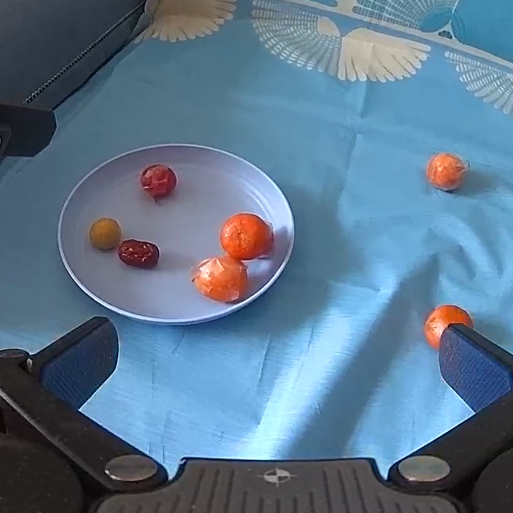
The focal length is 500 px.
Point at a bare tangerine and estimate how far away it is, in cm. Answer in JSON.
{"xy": [245, 236], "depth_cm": 36.7}
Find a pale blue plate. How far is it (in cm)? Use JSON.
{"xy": [85, 288], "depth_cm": 33.6}
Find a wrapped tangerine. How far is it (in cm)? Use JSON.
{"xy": [221, 279], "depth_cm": 35.6}
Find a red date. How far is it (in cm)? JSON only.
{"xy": [138, 255], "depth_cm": 37.5}
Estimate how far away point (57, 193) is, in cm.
42.0
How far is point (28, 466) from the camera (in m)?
0.053
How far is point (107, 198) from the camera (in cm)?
42.1
